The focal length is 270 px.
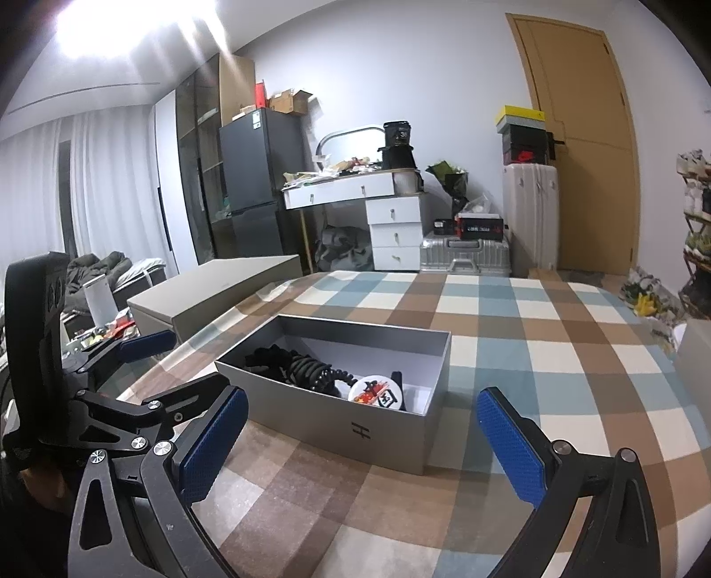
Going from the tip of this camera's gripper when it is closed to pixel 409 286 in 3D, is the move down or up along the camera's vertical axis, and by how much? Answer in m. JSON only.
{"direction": "up", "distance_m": 0.079}

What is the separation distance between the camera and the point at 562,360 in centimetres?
24.5

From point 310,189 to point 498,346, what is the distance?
1.730 metres

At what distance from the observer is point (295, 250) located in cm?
206.4

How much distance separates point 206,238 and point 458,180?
2.331 meters

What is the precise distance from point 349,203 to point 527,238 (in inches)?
54.81

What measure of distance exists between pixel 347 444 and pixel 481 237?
50.86 inches

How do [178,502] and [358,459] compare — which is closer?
[178,502]

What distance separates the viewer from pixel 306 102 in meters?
1.848

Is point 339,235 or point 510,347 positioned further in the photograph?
point 339,235

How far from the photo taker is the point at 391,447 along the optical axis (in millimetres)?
158

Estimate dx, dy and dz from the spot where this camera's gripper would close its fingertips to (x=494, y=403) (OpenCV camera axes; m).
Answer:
(0.050, 0.001, -0.035)

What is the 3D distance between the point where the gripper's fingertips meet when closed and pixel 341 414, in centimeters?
4.7

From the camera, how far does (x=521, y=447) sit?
69 mm

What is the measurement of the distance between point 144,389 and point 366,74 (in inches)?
93.26

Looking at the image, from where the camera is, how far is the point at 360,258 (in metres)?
1.952

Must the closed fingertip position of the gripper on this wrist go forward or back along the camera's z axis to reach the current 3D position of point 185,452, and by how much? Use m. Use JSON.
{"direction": "back", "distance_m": 0.068}

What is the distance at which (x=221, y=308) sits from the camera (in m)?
0.471

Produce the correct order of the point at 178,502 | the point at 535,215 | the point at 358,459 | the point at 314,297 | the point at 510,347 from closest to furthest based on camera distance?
1. the point at 178,502
2. the point at 358,459
3. the point at 510,347
4. the point at 314,297
5. the point at 535,215

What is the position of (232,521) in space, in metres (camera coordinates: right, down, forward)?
(-0.091, 0.146, 0.130)

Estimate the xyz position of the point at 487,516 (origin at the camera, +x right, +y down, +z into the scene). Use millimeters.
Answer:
(77, 131, 122)

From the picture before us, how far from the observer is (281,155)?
182.4 centimetres

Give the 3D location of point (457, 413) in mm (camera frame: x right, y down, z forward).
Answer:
(80, 90, 213)

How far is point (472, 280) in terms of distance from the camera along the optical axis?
496 mm

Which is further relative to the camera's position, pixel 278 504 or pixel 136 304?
pixel 136 304

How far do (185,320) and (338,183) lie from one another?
146.0cm

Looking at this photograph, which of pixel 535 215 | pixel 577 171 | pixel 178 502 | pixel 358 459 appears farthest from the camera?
pixel 577 171
